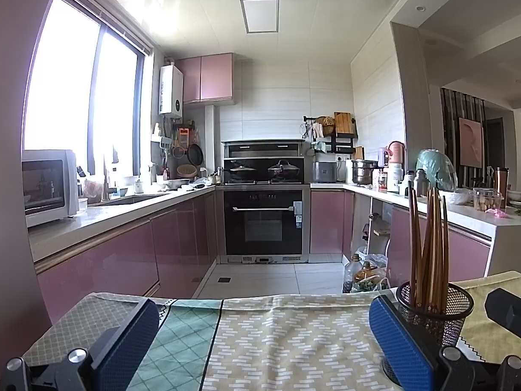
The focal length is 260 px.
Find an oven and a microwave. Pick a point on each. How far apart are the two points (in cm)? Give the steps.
Oven: at (265, 217), depth ≈ 254.9 cm
Microwave: at (49, 171), depth ≈ 65.6 cm
Offset in the image plane ≈ 74.9 cm
Depth offset = 254.9 - 65.6 = 189.3 cm
Total distance = √(offset in the image plane² + depth offset²) = √(74.9² + 189.3²) = 203.6 cm
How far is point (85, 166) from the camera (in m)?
1.477
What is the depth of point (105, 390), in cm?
6.0
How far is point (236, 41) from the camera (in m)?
2.205
